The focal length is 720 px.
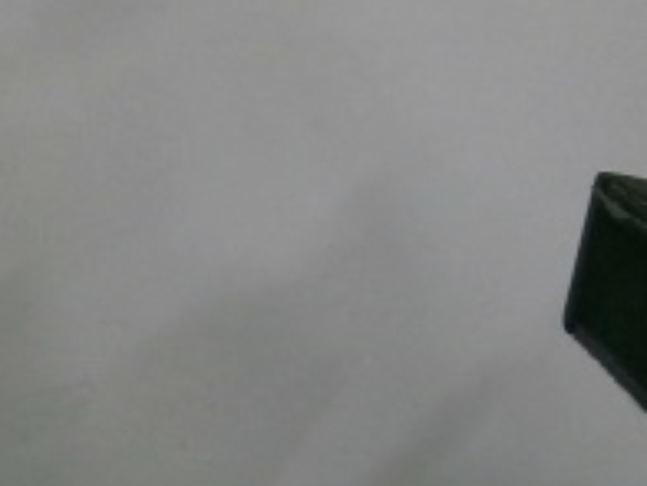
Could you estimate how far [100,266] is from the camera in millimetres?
119

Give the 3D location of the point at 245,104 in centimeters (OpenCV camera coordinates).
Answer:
(-1.6, -2.8, 14.4)

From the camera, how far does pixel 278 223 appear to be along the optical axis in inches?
5.31

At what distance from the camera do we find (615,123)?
178mm

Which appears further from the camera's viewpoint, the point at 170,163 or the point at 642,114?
the point at 642,114

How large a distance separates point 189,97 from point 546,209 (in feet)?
0.25

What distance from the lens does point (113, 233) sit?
0.400 feet

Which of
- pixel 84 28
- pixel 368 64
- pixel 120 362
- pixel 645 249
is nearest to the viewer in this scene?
pixel 645 249

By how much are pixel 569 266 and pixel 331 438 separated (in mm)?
64

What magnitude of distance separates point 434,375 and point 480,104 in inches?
2.58

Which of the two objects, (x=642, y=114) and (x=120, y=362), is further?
(x=642, y=114)

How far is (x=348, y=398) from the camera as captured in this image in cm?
12.5

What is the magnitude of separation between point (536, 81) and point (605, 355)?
0.321ft

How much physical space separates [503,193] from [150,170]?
0.242 feet

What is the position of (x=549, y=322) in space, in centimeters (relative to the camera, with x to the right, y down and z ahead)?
(4.2, 1.5, 14.6)

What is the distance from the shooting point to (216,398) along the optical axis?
4.58 inches

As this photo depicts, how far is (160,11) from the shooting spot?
0.484ft

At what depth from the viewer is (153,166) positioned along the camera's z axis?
0.13 metres

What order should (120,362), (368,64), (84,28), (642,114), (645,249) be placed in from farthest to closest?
(642,114) > (368,64) > (84,28) > (120,362) > (645,249)

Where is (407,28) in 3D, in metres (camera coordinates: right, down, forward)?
(0.019, -0.050, 0.170)

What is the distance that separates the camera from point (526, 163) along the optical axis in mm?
163

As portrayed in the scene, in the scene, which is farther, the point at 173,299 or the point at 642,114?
the point at 642,114

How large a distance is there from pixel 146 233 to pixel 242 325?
0.077ft
